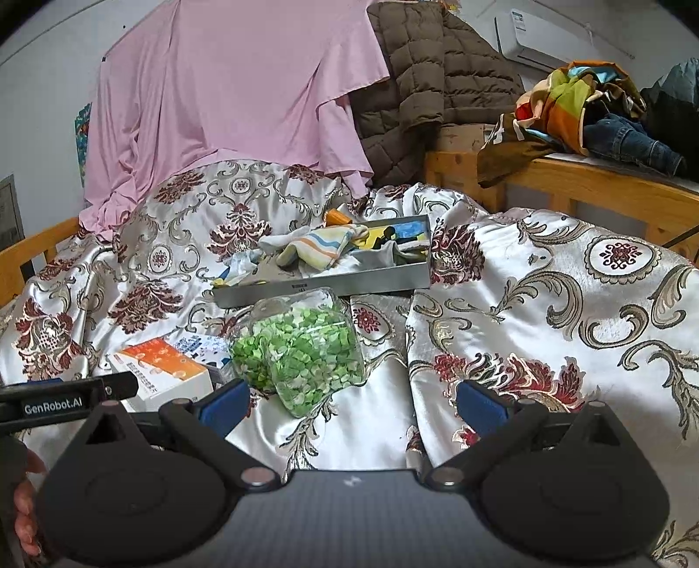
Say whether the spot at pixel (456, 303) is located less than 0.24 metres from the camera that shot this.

No

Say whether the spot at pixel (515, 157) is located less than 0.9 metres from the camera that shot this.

Yes

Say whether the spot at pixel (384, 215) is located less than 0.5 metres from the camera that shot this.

No

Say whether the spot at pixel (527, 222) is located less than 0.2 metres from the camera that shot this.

No

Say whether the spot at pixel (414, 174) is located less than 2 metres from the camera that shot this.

Yes

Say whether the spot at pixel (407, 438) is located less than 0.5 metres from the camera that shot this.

Yes

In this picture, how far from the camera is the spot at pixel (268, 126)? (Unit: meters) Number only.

1.069

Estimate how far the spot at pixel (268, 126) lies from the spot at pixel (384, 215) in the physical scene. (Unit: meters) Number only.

0.715

